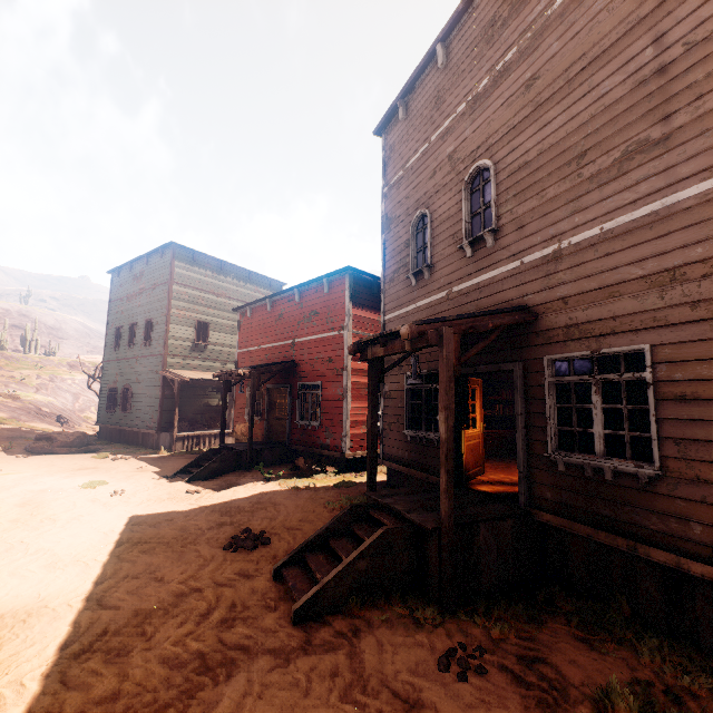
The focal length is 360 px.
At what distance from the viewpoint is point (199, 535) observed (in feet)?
22.9

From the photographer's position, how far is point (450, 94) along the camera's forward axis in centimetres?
818

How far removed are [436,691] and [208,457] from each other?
11.3 meters

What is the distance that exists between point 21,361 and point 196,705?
52.6 meters

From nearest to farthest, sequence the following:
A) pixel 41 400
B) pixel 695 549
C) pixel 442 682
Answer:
pixel 442 682 → pixel 695 549 → pixel 41 400

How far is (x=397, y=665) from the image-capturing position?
3.61 m

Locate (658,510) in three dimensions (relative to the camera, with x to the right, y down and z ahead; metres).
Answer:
(3.46, 1.77, 4.08)

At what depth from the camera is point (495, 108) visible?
6.86 meters

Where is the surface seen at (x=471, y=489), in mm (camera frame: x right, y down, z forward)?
(2150, 2483, 6648)

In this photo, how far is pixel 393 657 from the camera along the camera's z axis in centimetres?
371

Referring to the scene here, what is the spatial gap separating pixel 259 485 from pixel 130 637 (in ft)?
19.8

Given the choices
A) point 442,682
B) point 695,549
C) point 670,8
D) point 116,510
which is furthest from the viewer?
point 116,510

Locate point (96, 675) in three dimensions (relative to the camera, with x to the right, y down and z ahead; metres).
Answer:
(-2.50, 3.07, 3.43)

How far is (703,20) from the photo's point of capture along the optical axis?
3998 millimetres

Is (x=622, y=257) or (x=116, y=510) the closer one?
(x=622, y=257)

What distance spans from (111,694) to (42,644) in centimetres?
130

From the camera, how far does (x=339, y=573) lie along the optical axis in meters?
4.52

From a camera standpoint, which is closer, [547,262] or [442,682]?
[442,682]

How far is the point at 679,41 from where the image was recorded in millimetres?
4211

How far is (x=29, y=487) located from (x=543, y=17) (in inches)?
643

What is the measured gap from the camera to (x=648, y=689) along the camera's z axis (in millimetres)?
3316

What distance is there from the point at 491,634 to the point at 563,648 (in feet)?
2.38

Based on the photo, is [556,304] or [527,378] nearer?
[556,304]
